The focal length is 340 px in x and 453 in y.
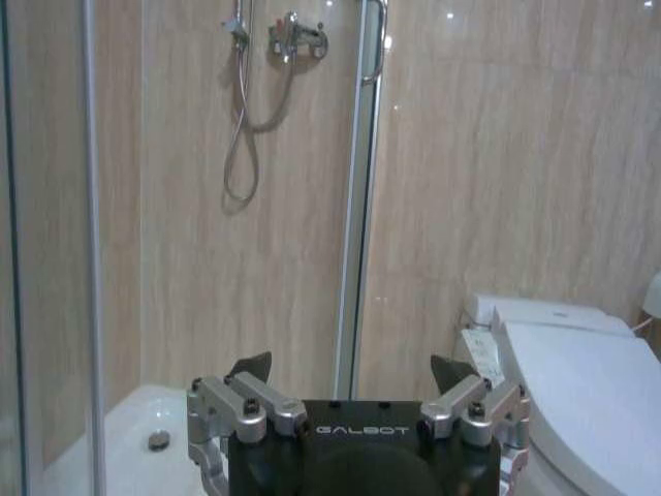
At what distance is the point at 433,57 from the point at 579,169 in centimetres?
60.0

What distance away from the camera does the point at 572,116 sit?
1.173 m

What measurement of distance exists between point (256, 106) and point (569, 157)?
3.669ft

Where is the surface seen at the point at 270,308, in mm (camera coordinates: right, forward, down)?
(-245, 1268, 161)

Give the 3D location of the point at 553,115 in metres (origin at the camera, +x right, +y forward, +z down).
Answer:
(0.761, 1.175, -0.357)

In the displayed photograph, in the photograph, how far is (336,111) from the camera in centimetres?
119.9

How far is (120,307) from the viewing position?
1.188 metres

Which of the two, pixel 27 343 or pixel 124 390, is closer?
pixel 27 343

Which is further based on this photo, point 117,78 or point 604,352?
point 117,78

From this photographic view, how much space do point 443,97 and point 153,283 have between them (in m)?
1.182

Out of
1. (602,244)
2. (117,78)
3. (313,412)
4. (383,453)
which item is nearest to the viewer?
(383,453)

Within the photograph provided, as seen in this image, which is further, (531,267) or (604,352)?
(531,267)

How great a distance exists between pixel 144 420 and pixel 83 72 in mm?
1015

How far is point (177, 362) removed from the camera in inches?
51.09

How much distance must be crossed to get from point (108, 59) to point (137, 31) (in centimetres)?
16.7

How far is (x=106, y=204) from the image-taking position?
3.536 feet

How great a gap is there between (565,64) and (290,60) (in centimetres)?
95.1

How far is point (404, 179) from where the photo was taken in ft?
3.985

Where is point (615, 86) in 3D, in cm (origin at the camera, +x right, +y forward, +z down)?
(96.2, 115.8, -42.5)

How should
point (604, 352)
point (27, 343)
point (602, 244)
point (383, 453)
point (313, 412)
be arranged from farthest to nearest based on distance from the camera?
point (602, 244) → point (604, 352) → point (27, 343) → point (313, 412) → point (383, 453)

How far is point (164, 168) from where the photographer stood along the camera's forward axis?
1235 millimetres

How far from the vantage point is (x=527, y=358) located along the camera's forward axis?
0.860 meters

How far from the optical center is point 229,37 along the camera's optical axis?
1.192m
